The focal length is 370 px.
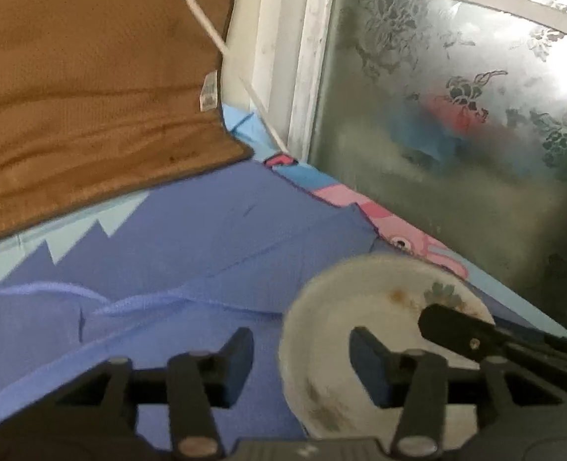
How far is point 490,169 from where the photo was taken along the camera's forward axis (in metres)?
0.379

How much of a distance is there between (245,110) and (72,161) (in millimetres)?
272

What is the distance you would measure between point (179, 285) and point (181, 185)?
148mm

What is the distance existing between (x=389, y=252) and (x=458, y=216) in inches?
8.24

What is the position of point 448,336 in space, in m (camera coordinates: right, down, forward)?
(0.079, 0.050, 0.159)

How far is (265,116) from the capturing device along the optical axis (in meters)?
0.533

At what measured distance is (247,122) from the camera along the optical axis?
0.514m

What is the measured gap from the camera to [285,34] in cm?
48.1

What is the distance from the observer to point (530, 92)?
0.307 m

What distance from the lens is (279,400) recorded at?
16.8cm

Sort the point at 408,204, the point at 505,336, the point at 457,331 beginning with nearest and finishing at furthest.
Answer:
the point at 505,336 → the point at 457,331 → the point at 408,204

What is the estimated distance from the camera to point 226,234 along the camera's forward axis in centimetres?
28.2

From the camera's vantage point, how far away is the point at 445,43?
359 mm

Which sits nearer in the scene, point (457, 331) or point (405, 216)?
point (457, 331)

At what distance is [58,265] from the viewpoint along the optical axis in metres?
0.240

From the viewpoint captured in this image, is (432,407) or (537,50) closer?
(432,407)

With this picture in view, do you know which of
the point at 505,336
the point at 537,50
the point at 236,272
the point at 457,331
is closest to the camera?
the point at 505,336

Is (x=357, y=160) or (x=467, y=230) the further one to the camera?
(x=357, y=160)

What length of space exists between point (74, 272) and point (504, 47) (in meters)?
0.451

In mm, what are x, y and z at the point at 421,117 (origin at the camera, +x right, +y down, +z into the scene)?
(170, -142, 424)

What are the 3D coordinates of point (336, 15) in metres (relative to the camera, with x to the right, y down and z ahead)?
(0.069, -0.301, 0.450)

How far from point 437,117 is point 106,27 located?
15.56 inches

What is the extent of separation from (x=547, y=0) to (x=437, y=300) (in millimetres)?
338
